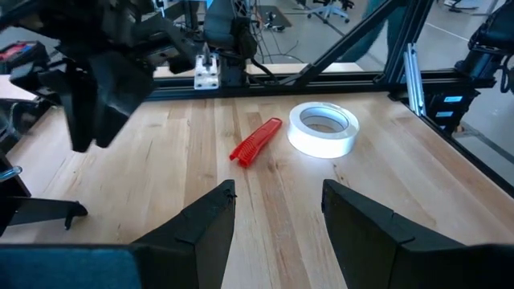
- What depth does the camera see the tape roll located at (322, 144) at, in cm? Roughly is fine.
- 40 centimetres
- Determine whether the tape roll located at (322, 144) is narrower than 20 centimetres.
- yes
